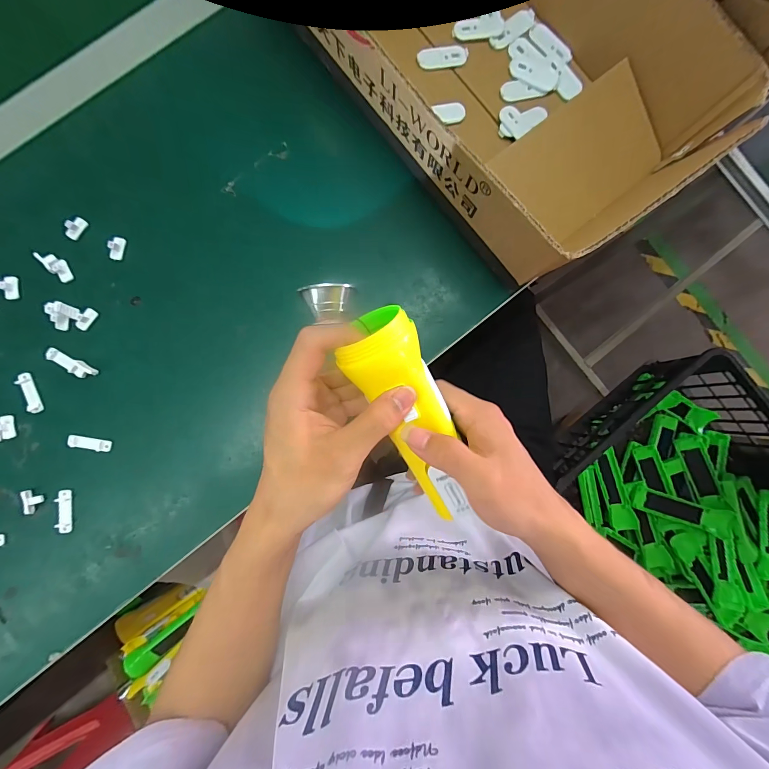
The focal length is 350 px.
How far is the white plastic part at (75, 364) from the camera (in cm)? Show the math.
Endpoints: (46, 350), (95, 375)
Physical size ≈ 5.0 cm
Size in the image = √((95 − 46)² + (375 − 350)²) = 55 px
Depth = focal length × physical size ÷ size in the image = 350 × 5.0 ÷ 55 = 31.8 cm
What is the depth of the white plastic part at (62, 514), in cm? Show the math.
Endpoints: (63, 489), (64, 534)
Physical size ≈ 3.9 cm
Size in the image = √((64 − 63)² + (534 − 489)²) = 45 px
Depth = focal length × physical size ÷ size in the image = 350 × 3.9 ÷ 45 = 30.3 cm
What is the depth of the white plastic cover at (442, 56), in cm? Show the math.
Endpoints: (416, 60), (468, 54)
Physical size ≈ 5.0 cm
Size in the image = √((468 − 416)² + (60 − 54)²) = 52 px
Depth = focal length × physical size ÷ size in the image = 350 × 5.0 ÷ 52 = 33.7 cm
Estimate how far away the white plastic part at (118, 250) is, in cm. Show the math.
Endpoints: (117, 236), (117, 261)
Physical size ≈ 2.3 cm
Size in the image = 261 − 236 = 25 px
Depth = focal length × physical size ÷ size in the image = 350 × 2.3 ÷ 25 = 32.2 cm
